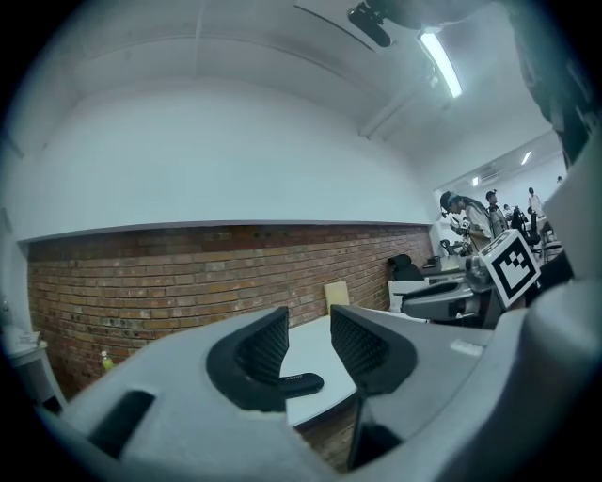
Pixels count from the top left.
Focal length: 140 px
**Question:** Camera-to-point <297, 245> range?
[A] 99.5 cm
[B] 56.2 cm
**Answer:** A

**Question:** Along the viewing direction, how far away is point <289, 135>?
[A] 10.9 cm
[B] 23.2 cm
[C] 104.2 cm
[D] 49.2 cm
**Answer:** C

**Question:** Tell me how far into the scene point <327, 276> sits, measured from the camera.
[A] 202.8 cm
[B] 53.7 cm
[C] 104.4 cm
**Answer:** C

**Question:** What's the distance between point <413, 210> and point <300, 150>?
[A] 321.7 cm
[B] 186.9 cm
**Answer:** B

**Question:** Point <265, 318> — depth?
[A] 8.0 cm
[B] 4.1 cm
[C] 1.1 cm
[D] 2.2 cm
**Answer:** A

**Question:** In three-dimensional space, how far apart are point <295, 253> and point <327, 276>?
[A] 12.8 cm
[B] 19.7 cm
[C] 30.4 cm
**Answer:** C

